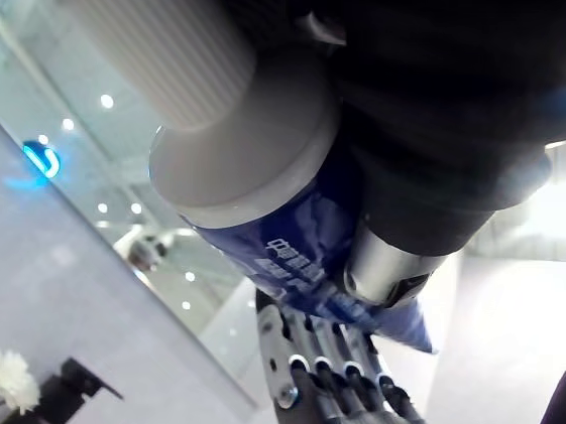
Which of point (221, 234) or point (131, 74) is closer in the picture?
point (131, 74)

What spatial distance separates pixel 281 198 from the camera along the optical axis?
0.207 ft

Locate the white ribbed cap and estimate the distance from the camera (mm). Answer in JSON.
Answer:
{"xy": [157, 48], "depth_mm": 50}

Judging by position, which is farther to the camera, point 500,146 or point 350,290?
point 350,290

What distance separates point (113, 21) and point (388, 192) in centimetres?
5.7

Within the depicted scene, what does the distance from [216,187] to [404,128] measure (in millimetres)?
38

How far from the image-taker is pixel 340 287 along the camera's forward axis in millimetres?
101

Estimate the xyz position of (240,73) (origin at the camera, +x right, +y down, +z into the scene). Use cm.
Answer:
(-0.8, -2.6, 5.7)

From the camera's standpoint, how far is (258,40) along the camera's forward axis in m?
0.06

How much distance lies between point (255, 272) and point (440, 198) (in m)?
0.05

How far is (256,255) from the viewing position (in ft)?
0.25

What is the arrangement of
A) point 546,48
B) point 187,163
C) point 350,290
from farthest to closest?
point 350,290
point 187,163
point 546,48

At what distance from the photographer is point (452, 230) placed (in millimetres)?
67

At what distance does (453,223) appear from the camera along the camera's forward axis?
66 mm

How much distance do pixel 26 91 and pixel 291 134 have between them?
43.2 centimetres

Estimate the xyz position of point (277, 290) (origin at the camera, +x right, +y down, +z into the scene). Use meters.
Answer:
(-0.002, 0.025, 0.094)

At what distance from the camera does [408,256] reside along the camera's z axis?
77mm

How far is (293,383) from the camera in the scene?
13.3cm
